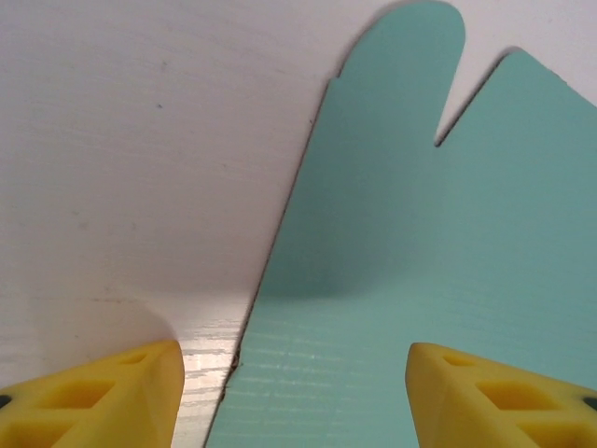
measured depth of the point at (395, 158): 4.3 in.
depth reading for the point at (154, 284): 3.6 in.
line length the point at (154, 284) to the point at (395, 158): 3.0 in.
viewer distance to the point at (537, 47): 5.1 in.
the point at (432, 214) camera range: 4.8 in.
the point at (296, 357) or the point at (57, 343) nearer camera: The point at (57, 343).
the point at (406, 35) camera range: 4.0 in.
